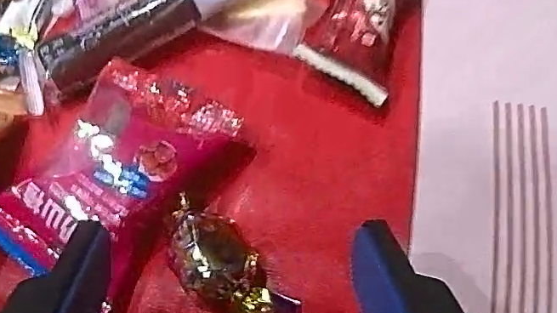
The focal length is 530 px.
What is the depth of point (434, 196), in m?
0.153
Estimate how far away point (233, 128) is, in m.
0.164
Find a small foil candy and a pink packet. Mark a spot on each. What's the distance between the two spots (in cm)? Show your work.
Small foil candy: pixel (212, 260), depth ~ 13.1 cm
Pink packet: pixel (145, 133), depth ~ 15.9 cm
Offset in the image plane ~ 3.7 cm
Depth offset = 15.9 - 13.1 = 2.8 cm
Straight-line distance = sqrt(offset in the image plane**2 + depth offset**2) = sqrt(3.7**2 + 2.8**2) = 4.6 cm
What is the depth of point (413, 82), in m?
0.181
